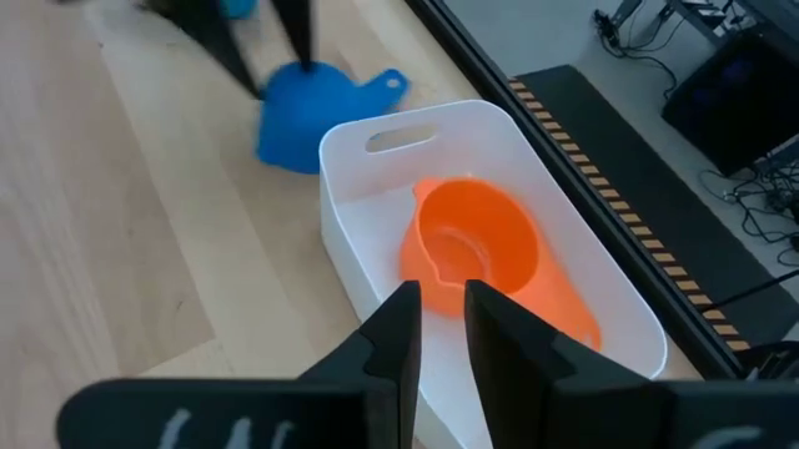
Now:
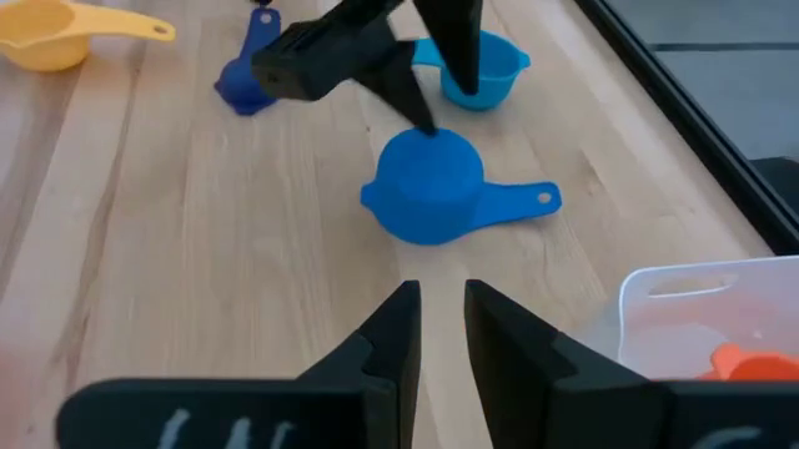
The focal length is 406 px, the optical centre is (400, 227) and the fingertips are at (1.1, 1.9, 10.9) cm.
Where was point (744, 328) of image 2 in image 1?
[460, 171]
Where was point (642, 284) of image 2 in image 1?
[352, 140]
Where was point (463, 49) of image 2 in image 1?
out of view
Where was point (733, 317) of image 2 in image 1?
[446, 162]
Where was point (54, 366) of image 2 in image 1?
out of view
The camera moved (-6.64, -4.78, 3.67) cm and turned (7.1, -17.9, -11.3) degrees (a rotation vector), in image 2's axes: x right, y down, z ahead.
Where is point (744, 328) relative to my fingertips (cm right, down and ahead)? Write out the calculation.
Match in image 1: (460, 171)
Lens distortion: small
Corrected for the turn = (460, 171) rotated by (-7.1, 17.9, 11.3) degrees = (605, 246)
Disparity in x = 605 - 744 = -139 px
Pixels from centre = 605 - 400 = 205 px
Depth = (focal length · move right - pixels from centre · move ahead) / disparity = (406 · (-6.64) - 205 · 3.67) / (-139) = (-2695.84 - 752.35) / (-139) = -3448.19 / (-139) = 24.8 cm
Right of the camera ≈ 21.3 cm
Down from the camera ≈ 6.3 cm
From the fingertips = (right, down, depth) - fingertips = (21.3, 6.3, 24.8) - (1.1, 1.9, 10.9) = (20.2, 4.4, 13.9) cm
Between the fingers? no
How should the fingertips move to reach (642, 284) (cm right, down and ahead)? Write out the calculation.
Match in image 1: (352, 140)
Lens distortion: small
Corrected for the turn = (352, 140) rotated by (-7.1, 17.9, 11.3) degrees = (492, 195)
Disparity in x = 492 - 642 = -150 px
Pixels from centre = 492 - 400 = 92 px
Depth = (focal length · move right - pixels from centre · move ahead) / disparity = (406 · (-6.64) - 92 · 3.67) / (-150) = (-2695.84 - 337.64) / (-150) = -3033.48 / (-150) = 20.2 cm
Right of the camera = (x - centre x) · depth / focal length = (642 - 400) · 20.2 / 406 = 12.0 cm
Down from the camera = (y - centre y) · depth / focal length = (284 - 227) · 20.2 / 406 = 2.8 cm
From the fingertips = (right, down, depth) - fingertips = (12.0, 2.8, 20.2) - (1.1, 1.9, 10.9) = (10.9, 0.9, 9.3) cm
Between the fingers? no
